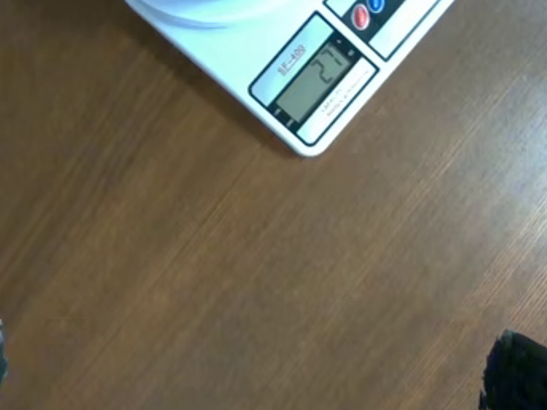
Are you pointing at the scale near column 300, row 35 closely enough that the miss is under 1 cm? Nope.
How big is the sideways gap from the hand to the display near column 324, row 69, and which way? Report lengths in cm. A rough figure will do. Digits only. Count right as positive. 5
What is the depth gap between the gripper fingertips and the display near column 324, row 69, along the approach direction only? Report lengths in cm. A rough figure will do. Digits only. 25
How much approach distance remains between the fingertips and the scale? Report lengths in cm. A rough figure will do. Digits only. 26
